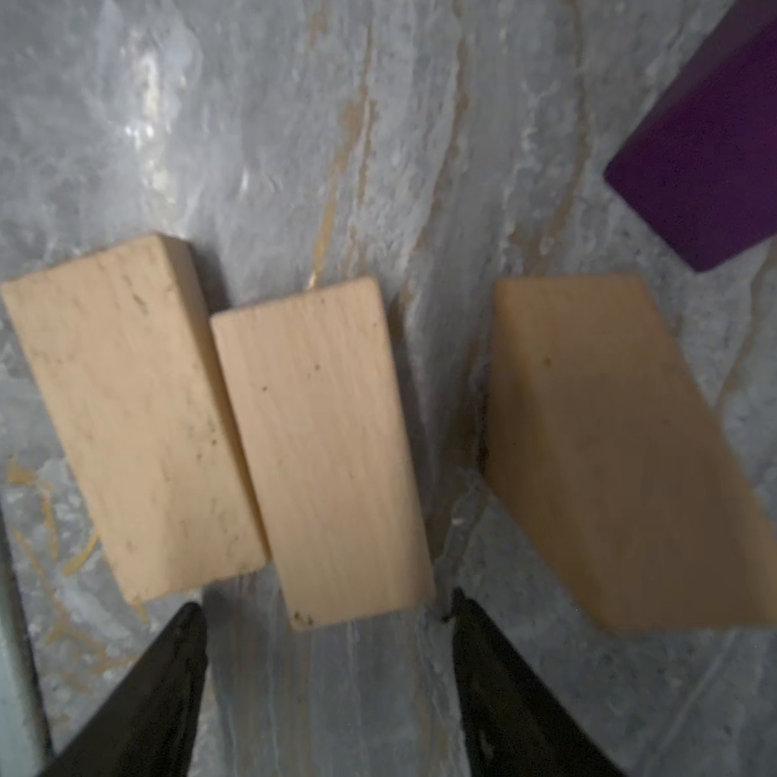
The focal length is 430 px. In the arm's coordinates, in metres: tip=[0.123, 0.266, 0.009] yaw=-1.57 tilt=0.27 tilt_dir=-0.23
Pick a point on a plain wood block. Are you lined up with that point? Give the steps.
Plain wood block: at (302, 349)
Where the gripper would land: (334, 610)
Offset right in the picture: about -0.007 m
Offset up in the picture: about 0.058 m
Picture right, in the arm's axes = (cos(yaw), sin(yaw)) = (cos(-1.57), sin(-1.57)) = (0.001, -1.000)
Picture up, in the arm's axes = (-sin(yaw), cos(yaw)) = (1.000, 0.001)
Move = offset right * picture right + offset up * picture up = -0.007 * (0.001, -1.000) + 0.058 * (1.000, 0.001) = (0.058, 0.007) m
Target = tip + move = (0.123, 0.266) + (0.058, 0.007) = (0.181, 0.273) m
Length of the move = sqrt(0.058^2 + 0.007^2) = 0.058 m
Lined up (within 0.02 m)? 0.058 >= 0.02, so no
